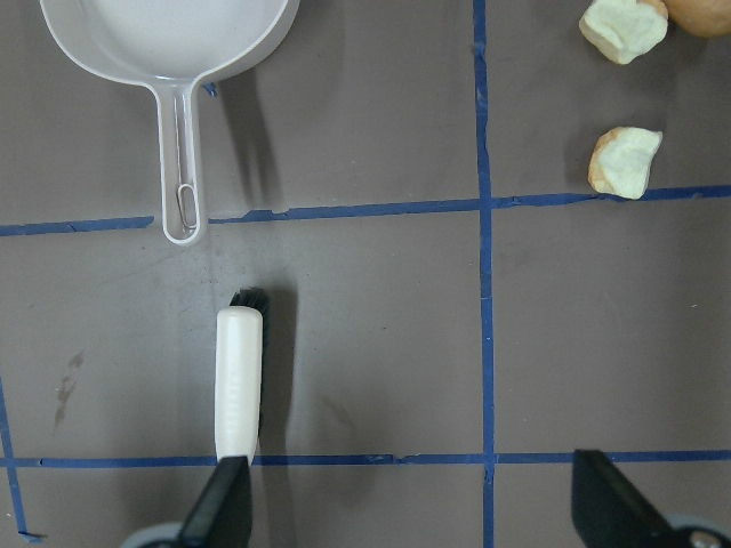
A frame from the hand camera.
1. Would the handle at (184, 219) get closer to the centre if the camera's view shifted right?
No.
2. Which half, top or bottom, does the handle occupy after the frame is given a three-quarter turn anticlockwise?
Top.
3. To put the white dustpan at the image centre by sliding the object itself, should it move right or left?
Right.
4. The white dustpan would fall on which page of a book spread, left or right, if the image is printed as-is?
Left.
